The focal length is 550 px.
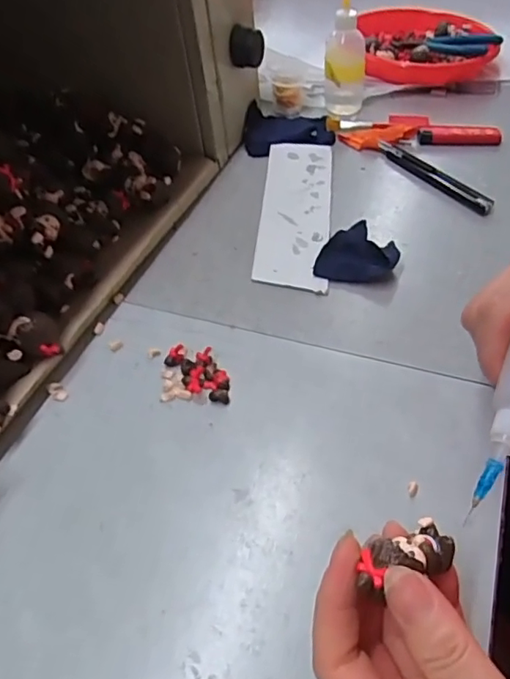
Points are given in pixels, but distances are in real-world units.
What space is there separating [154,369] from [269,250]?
129 mm

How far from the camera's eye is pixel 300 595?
0.249 meters

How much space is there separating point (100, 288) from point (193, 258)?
7.6 cm

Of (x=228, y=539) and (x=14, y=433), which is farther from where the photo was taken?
(x=14, y=433)

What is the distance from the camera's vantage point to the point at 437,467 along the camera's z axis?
0.930ft

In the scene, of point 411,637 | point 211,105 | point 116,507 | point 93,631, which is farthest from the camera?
point 211,105

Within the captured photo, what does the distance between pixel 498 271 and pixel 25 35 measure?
0.513m

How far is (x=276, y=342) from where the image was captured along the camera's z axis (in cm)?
36.1

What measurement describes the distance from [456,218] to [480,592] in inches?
12.00

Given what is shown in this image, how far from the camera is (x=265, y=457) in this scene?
304 mm

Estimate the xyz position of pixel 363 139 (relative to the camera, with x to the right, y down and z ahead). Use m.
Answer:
(0.107, -0.190, 0.523)

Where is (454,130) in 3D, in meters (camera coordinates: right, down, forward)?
(0.198, -0.204, 0.520)

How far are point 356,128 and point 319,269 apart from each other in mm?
214

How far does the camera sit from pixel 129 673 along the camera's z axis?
0.240 metres

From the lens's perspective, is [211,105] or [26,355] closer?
[26,355]

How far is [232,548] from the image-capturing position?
270mm

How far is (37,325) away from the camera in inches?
13.02

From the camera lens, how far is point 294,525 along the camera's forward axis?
0.274m

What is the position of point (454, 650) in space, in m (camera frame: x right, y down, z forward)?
(0.066, 0.103, 0.167)

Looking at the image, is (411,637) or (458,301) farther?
(458,301)

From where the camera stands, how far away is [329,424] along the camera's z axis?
314mm

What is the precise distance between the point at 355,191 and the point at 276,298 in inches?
5.79

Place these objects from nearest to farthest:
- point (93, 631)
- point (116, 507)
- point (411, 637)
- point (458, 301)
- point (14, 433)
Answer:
point (411, 637) → point (93, 631) → point (116, 507) → point (14, 433) → point (458, 301)
